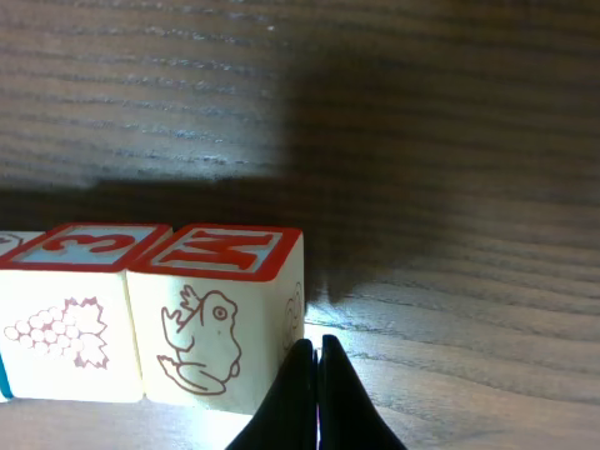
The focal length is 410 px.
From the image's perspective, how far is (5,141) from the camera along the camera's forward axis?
10.0 cm

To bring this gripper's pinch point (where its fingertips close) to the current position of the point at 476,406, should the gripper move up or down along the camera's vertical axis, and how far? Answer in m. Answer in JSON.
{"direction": "down", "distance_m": 0.019}

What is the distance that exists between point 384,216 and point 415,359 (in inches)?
1.69

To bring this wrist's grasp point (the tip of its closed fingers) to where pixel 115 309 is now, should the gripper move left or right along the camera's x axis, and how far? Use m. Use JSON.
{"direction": "left", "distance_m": 0.038}

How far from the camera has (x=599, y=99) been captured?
8.9 centimetres

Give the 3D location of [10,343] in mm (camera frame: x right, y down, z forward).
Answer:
(-60, 24, 84)

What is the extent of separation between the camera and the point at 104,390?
8.7 centimetres

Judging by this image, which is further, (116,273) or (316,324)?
(316,324)

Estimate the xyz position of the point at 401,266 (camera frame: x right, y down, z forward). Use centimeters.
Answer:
(2.6, 1.1, 10.4)

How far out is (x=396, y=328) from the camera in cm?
11.0

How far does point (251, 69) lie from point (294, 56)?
0.010 m

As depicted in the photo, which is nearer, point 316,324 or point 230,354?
point 230,354

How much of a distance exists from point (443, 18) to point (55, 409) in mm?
153

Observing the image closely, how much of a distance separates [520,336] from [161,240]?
0.318 feet

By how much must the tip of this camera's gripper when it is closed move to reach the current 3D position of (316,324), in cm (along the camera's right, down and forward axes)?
(0.3, -0.7, 1.6)

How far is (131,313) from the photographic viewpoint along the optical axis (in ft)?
0.268

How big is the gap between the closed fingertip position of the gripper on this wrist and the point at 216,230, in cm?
4.0

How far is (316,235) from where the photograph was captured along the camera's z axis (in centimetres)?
10.3

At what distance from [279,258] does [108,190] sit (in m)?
0.050

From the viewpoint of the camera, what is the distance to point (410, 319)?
0.109 metres

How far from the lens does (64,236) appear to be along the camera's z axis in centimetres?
9.5

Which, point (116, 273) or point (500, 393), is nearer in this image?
point (116, 273)

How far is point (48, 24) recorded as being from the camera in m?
0.091

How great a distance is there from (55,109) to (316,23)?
0.212ft

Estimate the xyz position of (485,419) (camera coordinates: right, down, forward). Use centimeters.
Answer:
(5.5, 5.7, 11.8)
